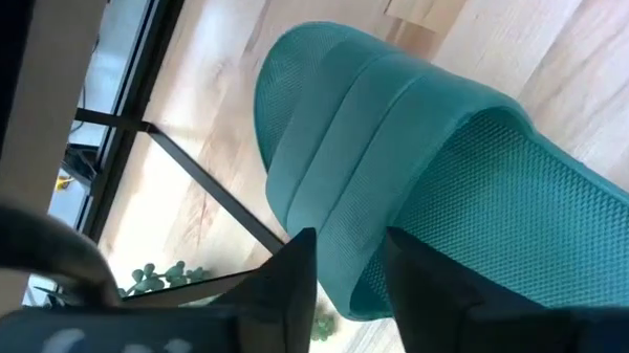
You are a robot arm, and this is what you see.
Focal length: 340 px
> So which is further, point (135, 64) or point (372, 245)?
point (135, 64)
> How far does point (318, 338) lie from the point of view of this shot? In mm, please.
195 mm
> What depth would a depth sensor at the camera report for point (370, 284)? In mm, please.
116 mm
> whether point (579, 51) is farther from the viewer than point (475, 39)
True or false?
false
